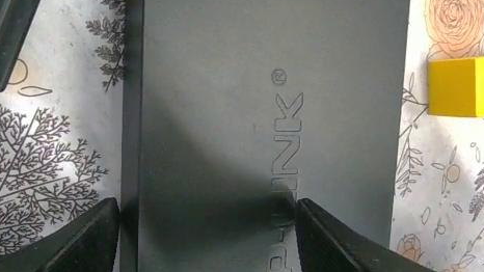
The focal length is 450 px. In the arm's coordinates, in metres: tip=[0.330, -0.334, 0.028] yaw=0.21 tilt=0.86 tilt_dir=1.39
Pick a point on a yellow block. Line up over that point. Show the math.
Yellow block: pixel (483, 85)
Where the gripper would land: (208, 203)
Gap right in the picture: about 0.119 m
Gap up in the picture: about 0.041 m
Picture right, in the arm's axes = (cos(yaw), sin(yaw)) = (cos(0.21), sin(0.21)) = (0.978, 0.208)
Picture up, in the arm's axes = (-sin(yaw), cos(yaw)) = (-0.208, 0.978)
Move = gap right * picture right + gap up * picture up = 0.119 * (0.978, 0.208) + 0.041 * (-0.208, 0.978) = (0.108, 0.065) m
New position = tip + move = (0.330, -0.334) + (0.108, 0.065) = (0.438, -0.269) m
Distance to move = sqrt(0.108^2 + 0.065^2) = 0.126 m
Lined up to begin with (within 0.02 m)? 0.126 >= 0.02, so no
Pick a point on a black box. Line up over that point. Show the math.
Black box: pixel (266, 41)
Where the gripper would land: (208, 203)
Gap right in the picture: about 0.014 m
Gap up in the picture: about 0.052 m
Picture right, in the arm's axes = (cos(yaw), sin(yaw)) = (cos(0.21), sin(0.21)) = (0.978, 0.208)
Picture up, in the arm's axes = (-sin(yaw), cos(yaw)) = (-0.208, 0.978)
Move = gap right * picture right + gap up * picture up = 0.014 * (0.978, 0.208) + 0.052 * (-0.208, 0.978) = (0.003, 0.054) m
New position = tip + move = (0.330, -0.334) + (0.003, 0.054) = (0.333, -0.280) m
Distance to move = sqrt(0.003^2 + 0.054^2) = 0.054 m
Lined up to begin with (within 0.02 m)? 0.054 >= 0.02, so no
